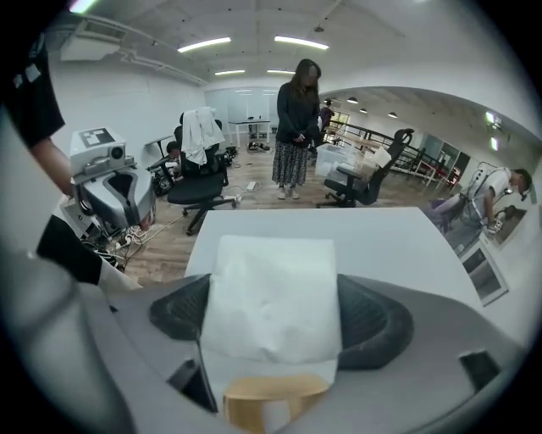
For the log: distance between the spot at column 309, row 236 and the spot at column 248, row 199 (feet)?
~4.7 feet

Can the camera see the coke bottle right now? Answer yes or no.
no

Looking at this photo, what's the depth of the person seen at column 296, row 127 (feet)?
~3.7 feet

